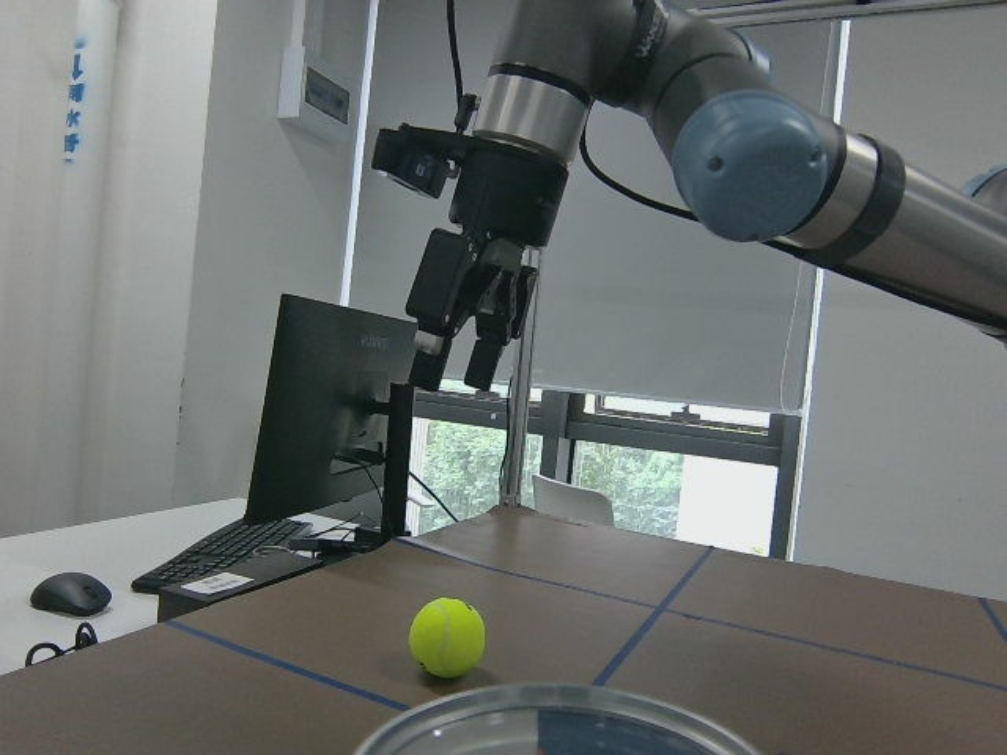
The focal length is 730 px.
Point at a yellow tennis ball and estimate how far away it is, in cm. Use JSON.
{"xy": [449, 629], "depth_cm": 63.6}
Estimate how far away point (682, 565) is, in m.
1.110
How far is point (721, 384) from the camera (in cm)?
244.7
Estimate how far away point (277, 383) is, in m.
0.970
